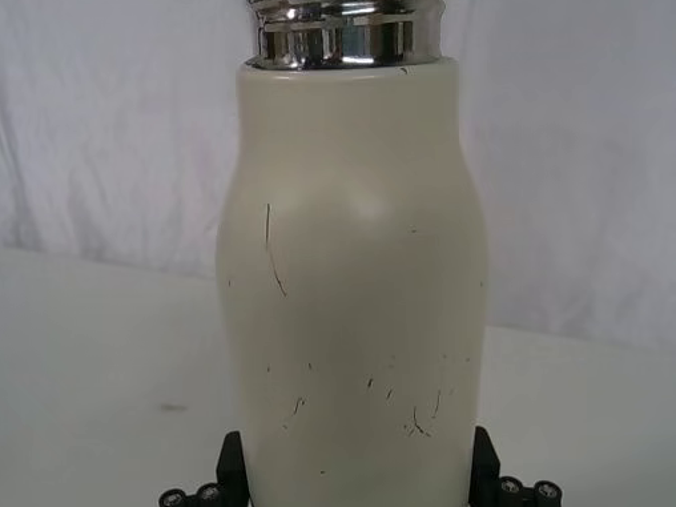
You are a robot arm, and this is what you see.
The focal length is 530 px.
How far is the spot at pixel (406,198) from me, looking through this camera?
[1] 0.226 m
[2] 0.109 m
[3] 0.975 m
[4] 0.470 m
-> [2]
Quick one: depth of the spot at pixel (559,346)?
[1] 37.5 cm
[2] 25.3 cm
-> [1]
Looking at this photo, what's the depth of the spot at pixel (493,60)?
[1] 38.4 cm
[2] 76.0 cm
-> [1]
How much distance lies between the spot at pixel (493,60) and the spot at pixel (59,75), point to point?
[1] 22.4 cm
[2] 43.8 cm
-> [2]
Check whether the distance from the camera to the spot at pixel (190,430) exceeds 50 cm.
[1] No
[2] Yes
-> [1]
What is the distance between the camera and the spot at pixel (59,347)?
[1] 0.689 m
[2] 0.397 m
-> [2]
